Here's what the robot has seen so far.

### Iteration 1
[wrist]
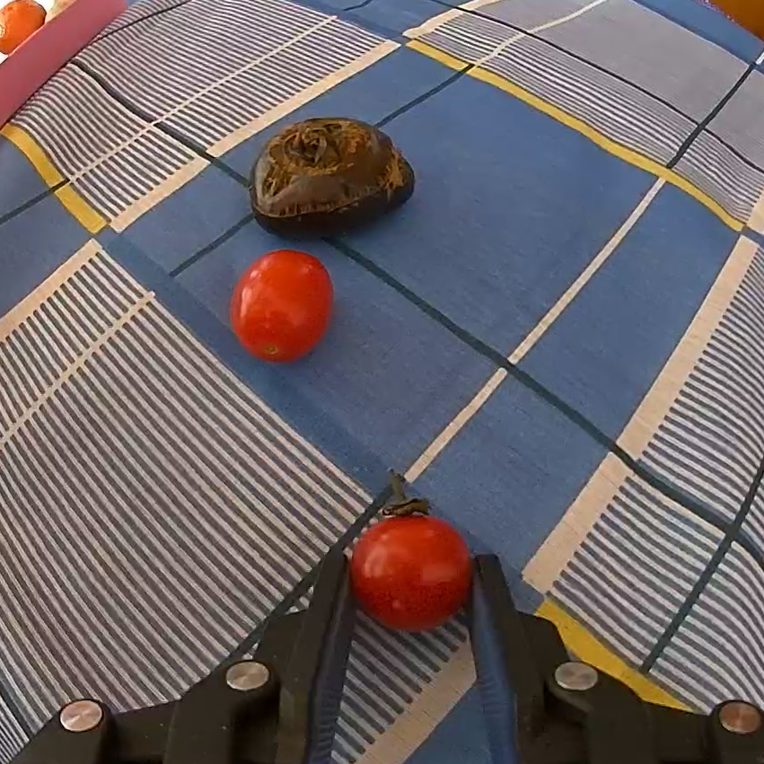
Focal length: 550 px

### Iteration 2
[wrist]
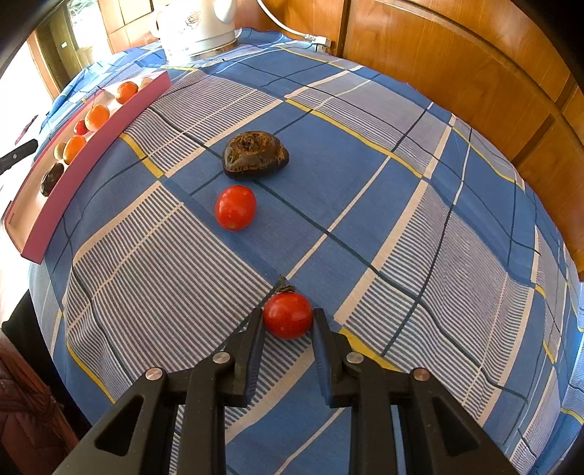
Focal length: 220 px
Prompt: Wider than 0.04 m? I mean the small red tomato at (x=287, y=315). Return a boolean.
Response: false

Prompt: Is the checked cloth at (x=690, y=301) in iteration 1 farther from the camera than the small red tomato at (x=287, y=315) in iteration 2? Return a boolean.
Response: true

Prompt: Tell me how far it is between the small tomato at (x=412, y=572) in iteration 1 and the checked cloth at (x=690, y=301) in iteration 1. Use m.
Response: 0.124 m

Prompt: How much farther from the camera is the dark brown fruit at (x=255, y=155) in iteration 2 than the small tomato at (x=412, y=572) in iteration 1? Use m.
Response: 0.038 m

